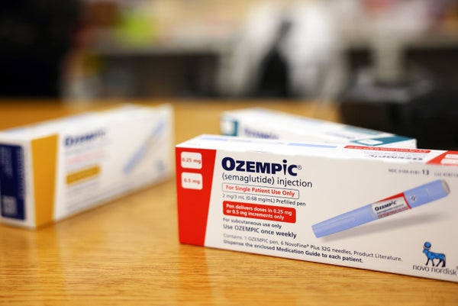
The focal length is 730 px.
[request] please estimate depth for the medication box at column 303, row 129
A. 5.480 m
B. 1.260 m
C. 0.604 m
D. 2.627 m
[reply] C
